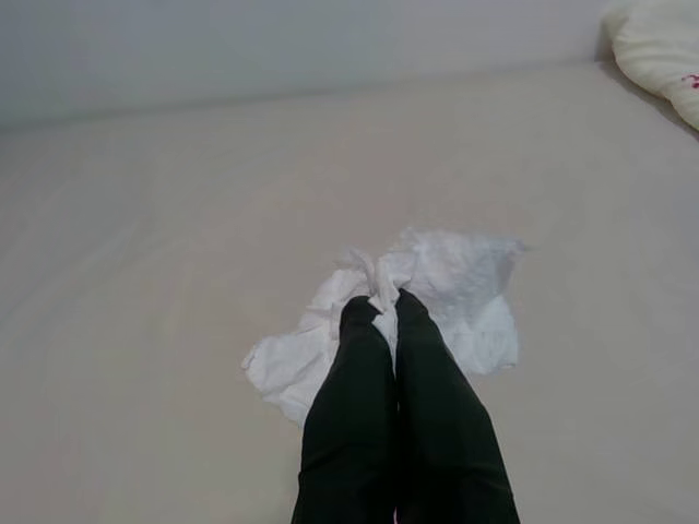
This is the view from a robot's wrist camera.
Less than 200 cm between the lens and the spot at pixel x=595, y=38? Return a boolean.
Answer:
True
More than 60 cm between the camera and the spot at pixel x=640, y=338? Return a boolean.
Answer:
False
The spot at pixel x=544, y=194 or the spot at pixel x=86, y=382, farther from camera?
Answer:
The spot at pixel x=544, y=194.
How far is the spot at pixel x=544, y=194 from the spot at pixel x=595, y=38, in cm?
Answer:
46.8 cm.
